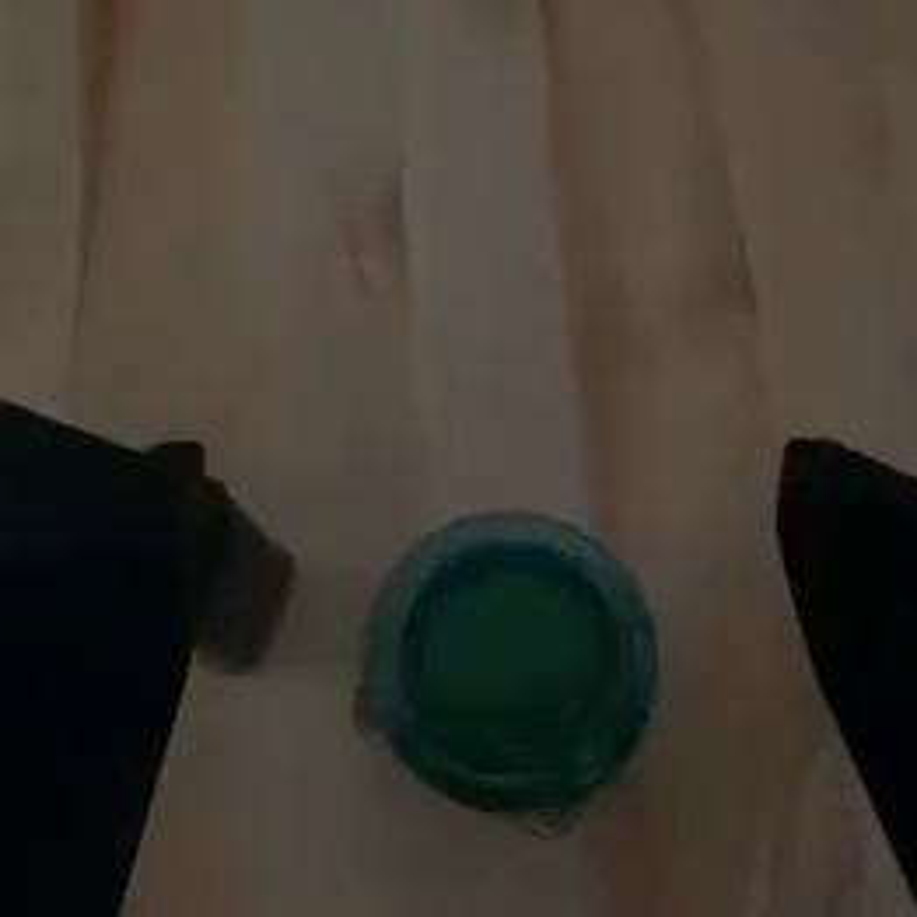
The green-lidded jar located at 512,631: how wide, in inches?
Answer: 1.7 in.
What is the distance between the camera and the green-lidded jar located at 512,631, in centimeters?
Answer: 17.3 cm.
